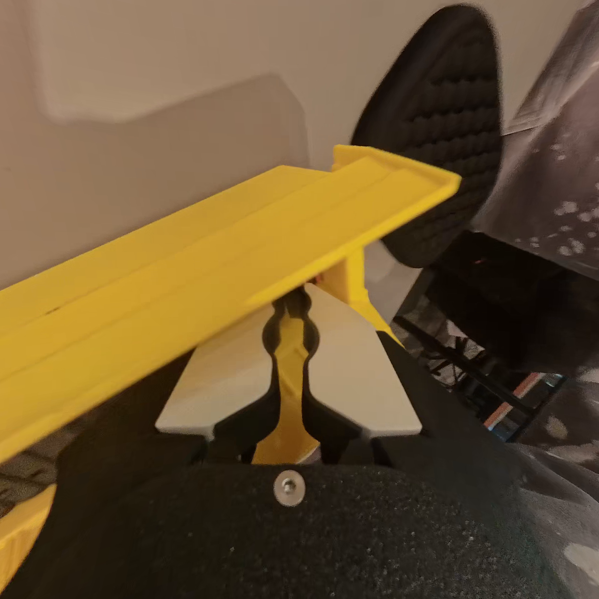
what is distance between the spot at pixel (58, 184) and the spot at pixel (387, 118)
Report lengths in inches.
About 6.6 inches.
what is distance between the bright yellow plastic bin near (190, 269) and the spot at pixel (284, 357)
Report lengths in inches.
About 3.7 inches.
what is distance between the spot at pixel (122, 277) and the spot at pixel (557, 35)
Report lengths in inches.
About 14.4 inches.
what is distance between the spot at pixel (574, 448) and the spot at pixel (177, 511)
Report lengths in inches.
About 12.7 inches.
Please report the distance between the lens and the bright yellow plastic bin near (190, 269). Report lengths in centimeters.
About 8.1 centimeters.
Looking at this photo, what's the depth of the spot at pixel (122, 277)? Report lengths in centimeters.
About 8.8 centimeters.
